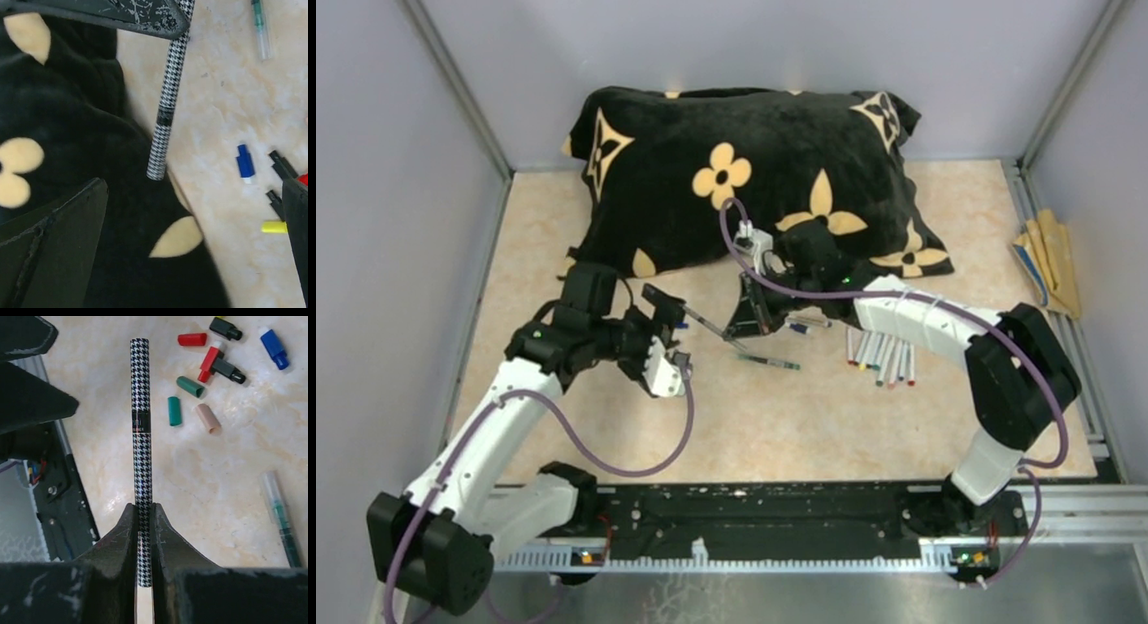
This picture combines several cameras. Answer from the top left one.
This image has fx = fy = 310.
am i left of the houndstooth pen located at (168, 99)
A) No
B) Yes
A
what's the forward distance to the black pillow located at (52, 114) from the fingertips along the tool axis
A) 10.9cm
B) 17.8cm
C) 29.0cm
B
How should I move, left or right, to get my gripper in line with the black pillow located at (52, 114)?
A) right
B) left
B
